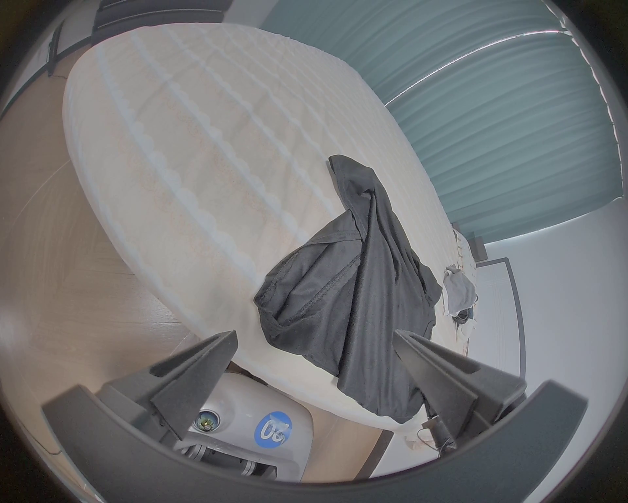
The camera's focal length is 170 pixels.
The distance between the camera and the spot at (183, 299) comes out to 126 mm.
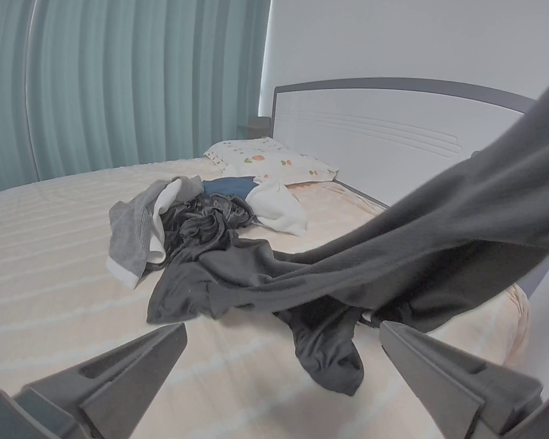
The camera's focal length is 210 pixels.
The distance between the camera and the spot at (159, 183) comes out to 397 mm.
